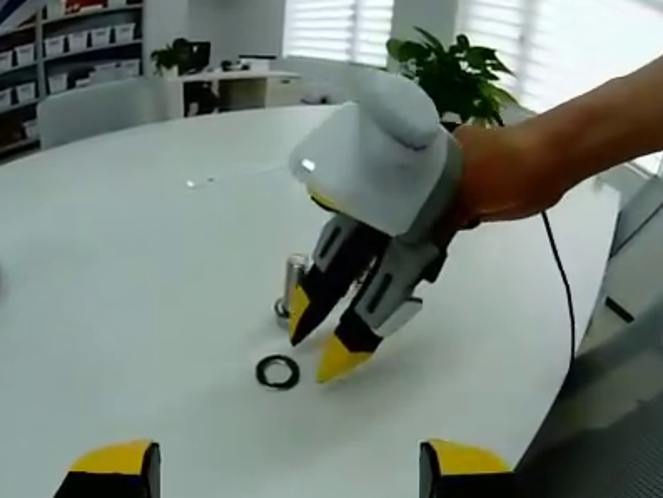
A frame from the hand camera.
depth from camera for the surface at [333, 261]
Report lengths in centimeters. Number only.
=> 26
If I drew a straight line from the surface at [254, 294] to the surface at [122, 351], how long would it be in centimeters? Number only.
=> 14
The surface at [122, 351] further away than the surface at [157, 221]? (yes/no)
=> No.
